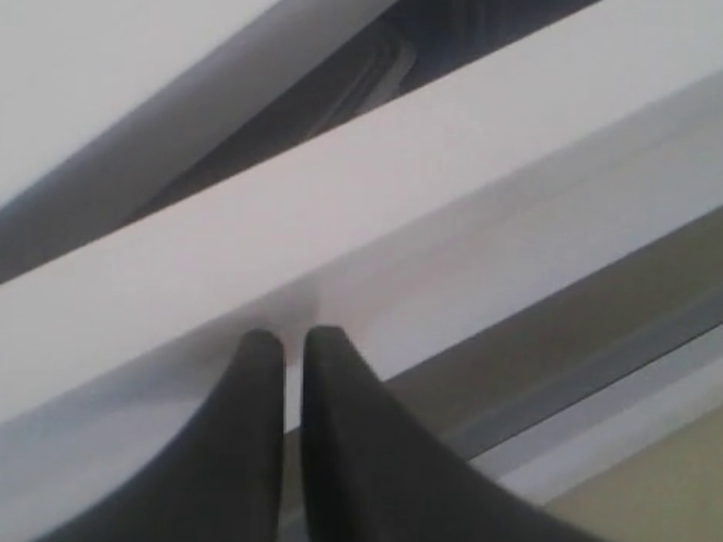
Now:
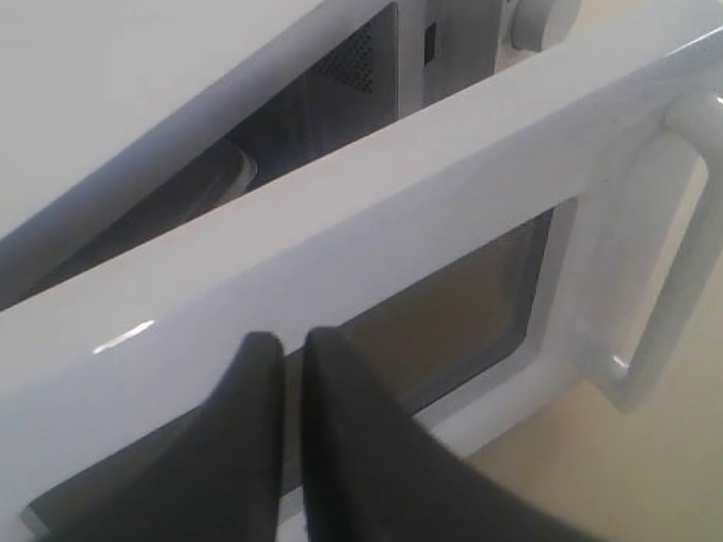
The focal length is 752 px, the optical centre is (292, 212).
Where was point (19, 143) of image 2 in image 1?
out of view
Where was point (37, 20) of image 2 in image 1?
out of view
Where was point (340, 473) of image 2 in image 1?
on the gripper
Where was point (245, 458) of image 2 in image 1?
on the gripper
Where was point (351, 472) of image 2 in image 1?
on the gripper
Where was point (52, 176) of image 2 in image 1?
[174, 40]
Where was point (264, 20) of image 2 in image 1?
out of view
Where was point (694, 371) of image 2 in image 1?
out of view
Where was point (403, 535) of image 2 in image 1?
on the gripper
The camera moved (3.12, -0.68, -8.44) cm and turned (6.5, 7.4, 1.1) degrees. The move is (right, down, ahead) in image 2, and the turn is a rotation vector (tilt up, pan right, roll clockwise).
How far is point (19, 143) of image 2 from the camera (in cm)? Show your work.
Same point in image 1: out of view, so can't triangulate
Estimated depth ≈ 26.3 cm
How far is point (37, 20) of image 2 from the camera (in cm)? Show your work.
Same point in image 1: out of view, so can't triangulate
Estimated depth ≈ 31.5 cm
